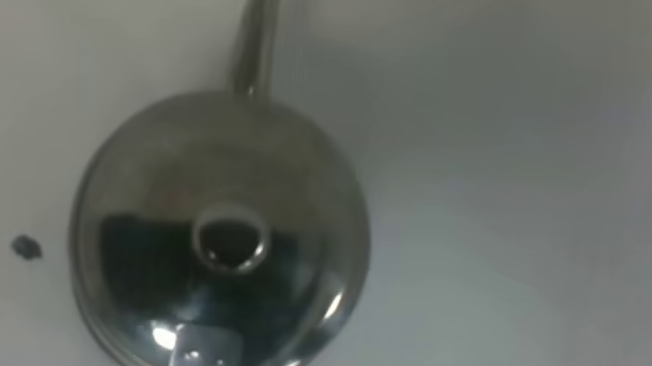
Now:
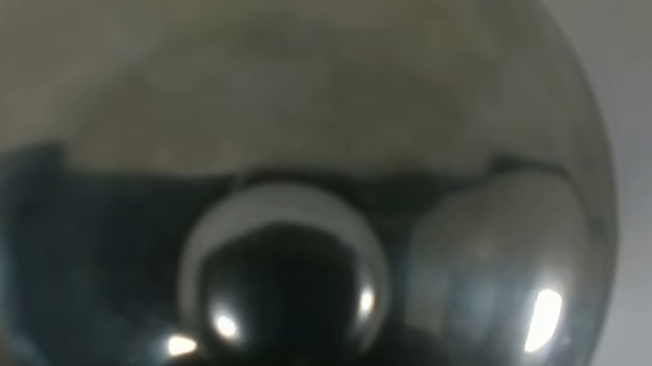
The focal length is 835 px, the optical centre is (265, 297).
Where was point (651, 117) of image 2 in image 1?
[440, 222]
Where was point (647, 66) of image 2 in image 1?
[437, 192]
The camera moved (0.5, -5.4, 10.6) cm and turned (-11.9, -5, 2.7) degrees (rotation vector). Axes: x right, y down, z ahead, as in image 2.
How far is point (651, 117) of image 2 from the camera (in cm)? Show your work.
Match in image 1: (440, 222)
Lens distortion: small
With the camera's turn undone = (440, 222) rotated by (11.9, 5, -2.7) degrees = (519, 27)
Parallax in x = 519 − 651 = -132 px
Pixels from centre = 519 − 265 = 254 px
Depth = (focal length × move right − pixels from centre × move ahead) / parallax = (835 × 0.5 − 254 × 10.6) / (-132) = (417.5 − 2692.4) / (-132) = -2274.9 / (-132) = 17.2 cm
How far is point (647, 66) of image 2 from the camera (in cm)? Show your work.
Match in image 1: (437, 192)
Lens distortion: small
With the camera's turn undone = (437, 192) rotated by (11.9, 5, -2.7) degrees = (516, -7)
Parallax in x = 516 − 647 = -131 px
Pixels from centre = 516 − 265 = 251 px
Depth = (focal length × move right − pixels from centre × move ahead) / parallax = (835 × 0.5 − 251 × 10.6) / (-131) = (417.5 − 2660.6) / (-131) = -2243.1 / (-131) = 17.1 cm
